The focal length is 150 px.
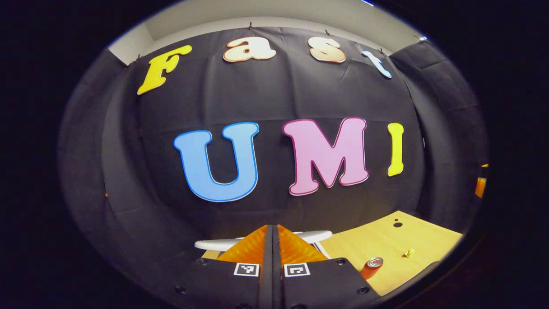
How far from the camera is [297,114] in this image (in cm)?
51.0

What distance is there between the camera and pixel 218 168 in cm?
49.5

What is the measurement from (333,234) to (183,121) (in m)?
0.90

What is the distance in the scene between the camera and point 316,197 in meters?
0.54

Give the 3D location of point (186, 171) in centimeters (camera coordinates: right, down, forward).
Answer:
(-34.0, 7.2, 47.8)

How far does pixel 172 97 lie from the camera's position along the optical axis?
17.67 inches

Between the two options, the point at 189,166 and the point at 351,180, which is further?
the point at 351,180

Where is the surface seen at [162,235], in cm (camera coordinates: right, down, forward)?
(-59.2, 47.1, 46.3)

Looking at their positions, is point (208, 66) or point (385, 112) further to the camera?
point (385, 112)

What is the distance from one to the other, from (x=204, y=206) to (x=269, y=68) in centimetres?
69.7

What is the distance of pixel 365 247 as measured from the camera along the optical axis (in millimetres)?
413

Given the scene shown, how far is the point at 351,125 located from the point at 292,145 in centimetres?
26.9

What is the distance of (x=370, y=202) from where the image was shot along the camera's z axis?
563 millimetres

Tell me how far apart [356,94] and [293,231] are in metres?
0.75

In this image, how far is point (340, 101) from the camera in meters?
0.52

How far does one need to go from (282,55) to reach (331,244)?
100.6 cm

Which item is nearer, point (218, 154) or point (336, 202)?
point (218, 154)

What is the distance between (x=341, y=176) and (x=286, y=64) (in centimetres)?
58.2

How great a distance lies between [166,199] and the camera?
48.4 cm

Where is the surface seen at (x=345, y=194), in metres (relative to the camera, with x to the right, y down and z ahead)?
(0.308, 0.195, 0.547)

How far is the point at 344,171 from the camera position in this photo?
1.745 feet
